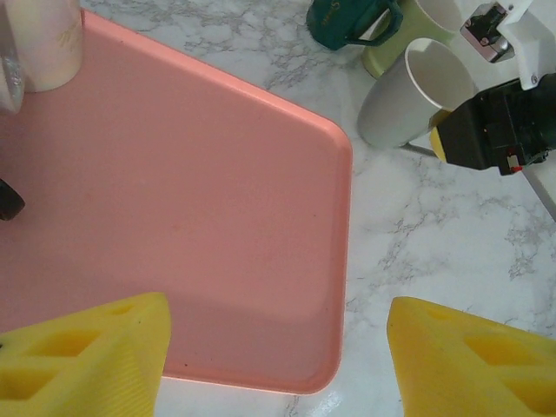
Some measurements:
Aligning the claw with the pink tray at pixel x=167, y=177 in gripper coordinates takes 95 mm left and 45 mm down.
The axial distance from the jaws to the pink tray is 188 mm.
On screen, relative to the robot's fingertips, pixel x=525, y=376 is lower.
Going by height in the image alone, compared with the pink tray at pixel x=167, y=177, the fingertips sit lower.
